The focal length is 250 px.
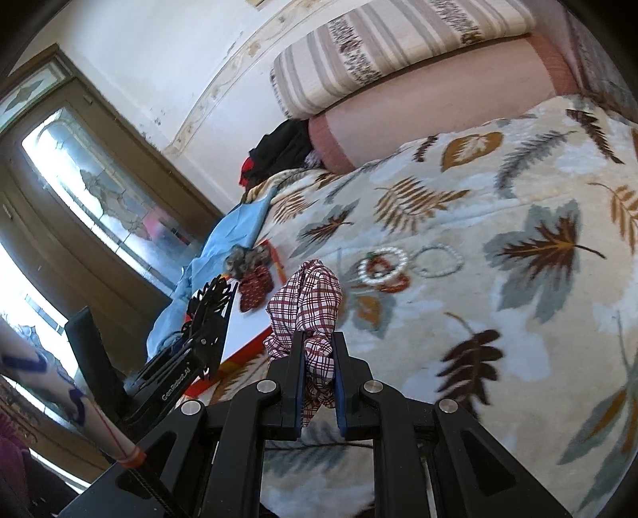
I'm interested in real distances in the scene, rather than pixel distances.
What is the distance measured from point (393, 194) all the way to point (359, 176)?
0.16 meters

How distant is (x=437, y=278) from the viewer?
0.25 meters

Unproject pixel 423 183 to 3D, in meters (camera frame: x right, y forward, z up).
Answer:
(0.182, 0.362, 0.153)

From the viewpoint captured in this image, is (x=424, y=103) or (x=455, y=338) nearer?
(x=455, y=338)

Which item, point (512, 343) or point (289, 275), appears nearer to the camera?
point (512, 343)

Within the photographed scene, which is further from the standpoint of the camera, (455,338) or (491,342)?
(455,338)

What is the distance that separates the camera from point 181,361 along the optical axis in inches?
6.10

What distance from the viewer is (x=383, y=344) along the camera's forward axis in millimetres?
238

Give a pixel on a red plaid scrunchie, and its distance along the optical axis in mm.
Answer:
(307, 303), 126 mm

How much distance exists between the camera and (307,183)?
0.69 metres

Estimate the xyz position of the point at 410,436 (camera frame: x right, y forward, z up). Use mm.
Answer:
(26, 51, -43)

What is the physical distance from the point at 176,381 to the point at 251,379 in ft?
0.60

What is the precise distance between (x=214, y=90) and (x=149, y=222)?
736mm

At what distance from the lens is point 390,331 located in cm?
24.4

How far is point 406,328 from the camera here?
23.4cm

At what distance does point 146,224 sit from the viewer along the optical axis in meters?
1.03

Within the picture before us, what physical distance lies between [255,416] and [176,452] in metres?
0.03

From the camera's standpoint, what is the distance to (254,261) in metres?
0.46

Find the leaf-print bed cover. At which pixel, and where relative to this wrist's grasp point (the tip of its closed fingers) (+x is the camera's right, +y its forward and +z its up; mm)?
[518, 319], offset (176, 27, -2)
